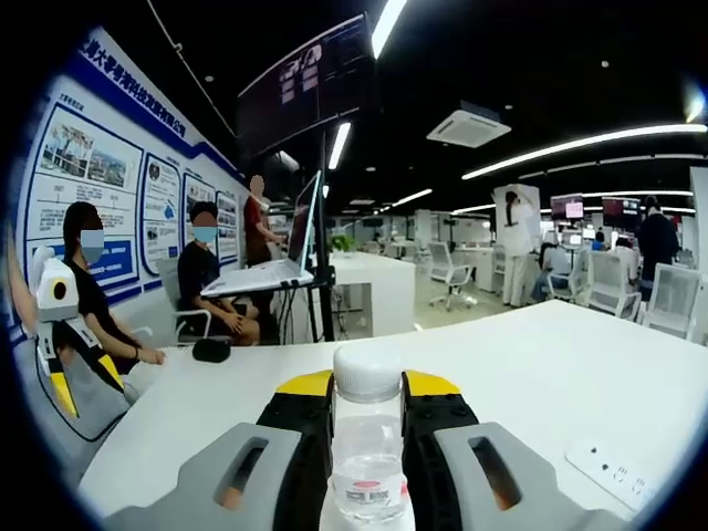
What's farther from the viewpoint: pixel column 336, row 214 or the cap near column 367, row 372? Answer: Of pixel column 336, row 214 and the cap near column 367, row 372, the one sitting further away is pixel column 336, row 214.
Who is nearer to the camera, pixel column 548, row 160 or pixel column 495, row 367? Answer: When pixel column 548, row 160 and pixel column 495, row 367 are compared by distance to the camera, the closer is pixel column 495, row 367.
How far away from the viewer does pixel column 455, row 211 sit, in meters? A rough figure will do. Answer: Pixel column 455, row 211 appears at a camera distance of 5.1 metres.
Could you estimate how far pixel column 444, row 222 is from the camera, in meters? A rough figure will do. Answer: Measured from the camera, pixel column 444, row 222 is 5.1 metres away.
Tell me if pixel column 336, row 441 is nearer to the camera than 0.2 metres. Return a boolean. Answer: true
Is pixel column 550, row 383 at less than 0.6 metres from the camera? Return a boolean. Answer: true
